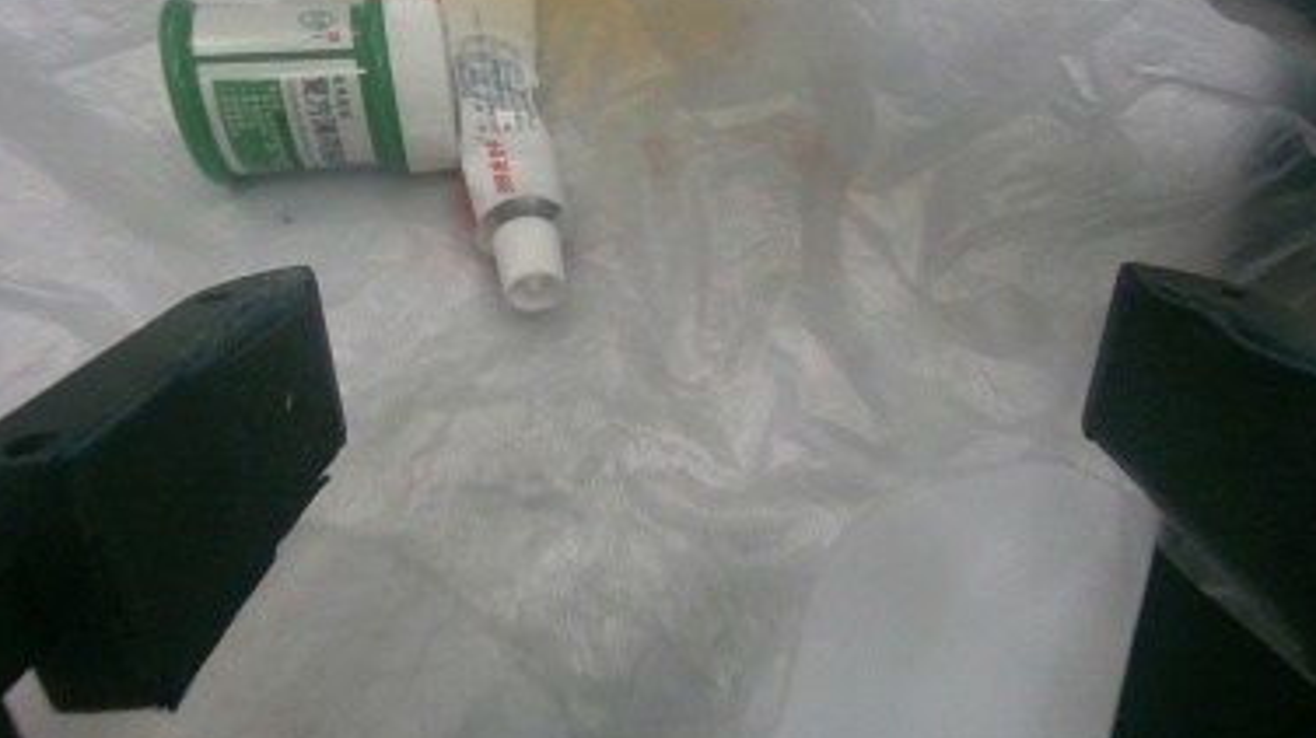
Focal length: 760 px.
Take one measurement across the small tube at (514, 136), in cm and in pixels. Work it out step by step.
Physical size: about 2.1 cm
Opposite edges: (462, 146), (548, 130)
Apparent size = sqrt((548 - 462)^2 + (146 - 130)^2) = 87 px
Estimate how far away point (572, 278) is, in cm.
17.8
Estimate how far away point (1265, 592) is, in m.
0.068
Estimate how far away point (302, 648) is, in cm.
12.8
